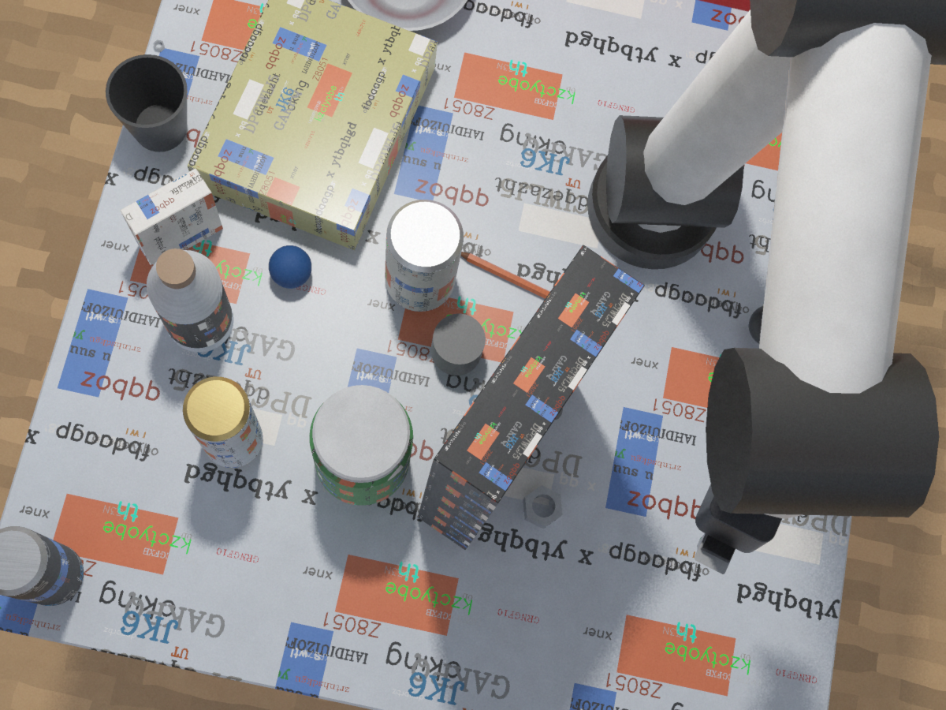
Looking at this photo, would you say the can at (223, 421) is nearer to the camera than the cup at (150, 101)?
Yes
As seen in the photo, which lies farther from the camera: the ball at (290, 267) or the point at (804, 339)?
The ball at (290, 267)
I want to know how far the box at (173, 216) is from the camera.
About 107.9 centimetres
Can you tell how far the point at (112, 128) is from the camera?
About 207.1 centimetres
